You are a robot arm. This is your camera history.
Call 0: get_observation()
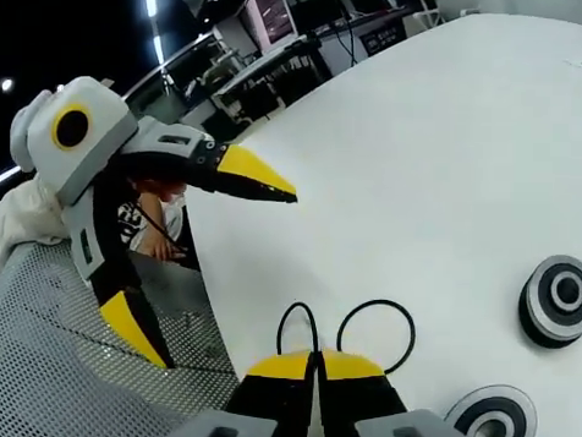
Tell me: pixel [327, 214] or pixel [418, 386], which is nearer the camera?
pixel [418, 386]

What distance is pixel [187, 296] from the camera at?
22.4 cm

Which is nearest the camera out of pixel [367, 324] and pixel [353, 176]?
pixel [367, 324]

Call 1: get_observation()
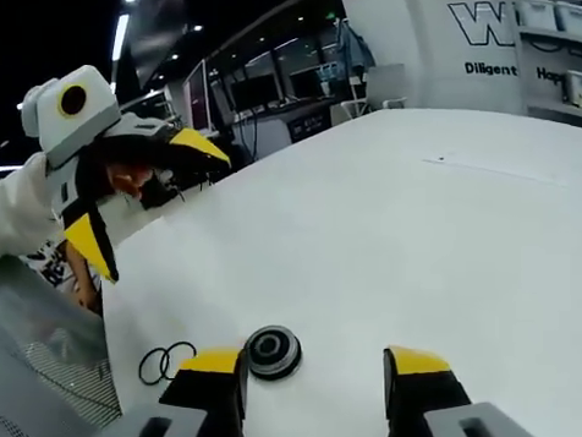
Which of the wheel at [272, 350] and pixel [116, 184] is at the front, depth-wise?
the wheel at [272, 350]

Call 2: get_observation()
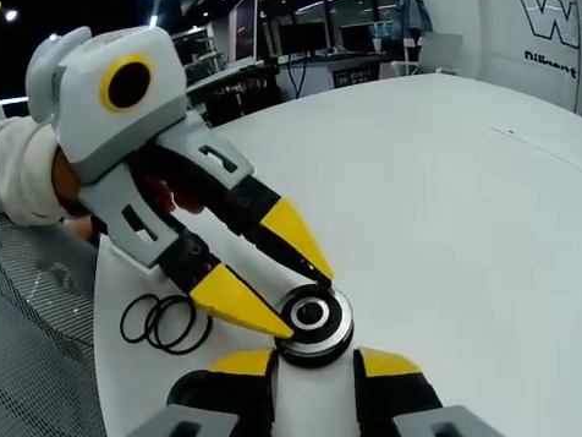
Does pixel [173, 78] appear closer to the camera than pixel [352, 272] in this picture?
yes

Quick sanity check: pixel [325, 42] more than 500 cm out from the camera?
no

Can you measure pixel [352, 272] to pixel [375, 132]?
25.4 cm

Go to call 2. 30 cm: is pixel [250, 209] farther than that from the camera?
no

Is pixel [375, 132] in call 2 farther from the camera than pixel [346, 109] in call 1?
no

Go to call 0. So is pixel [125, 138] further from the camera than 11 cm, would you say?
yes

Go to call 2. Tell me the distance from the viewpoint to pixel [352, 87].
65.9 cm

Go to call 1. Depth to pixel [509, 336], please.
12.3 cm

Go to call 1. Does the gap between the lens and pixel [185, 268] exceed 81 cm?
no

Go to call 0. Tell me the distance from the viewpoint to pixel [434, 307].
11.5 cm

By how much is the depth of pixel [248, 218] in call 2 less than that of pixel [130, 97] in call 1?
365.2 cm

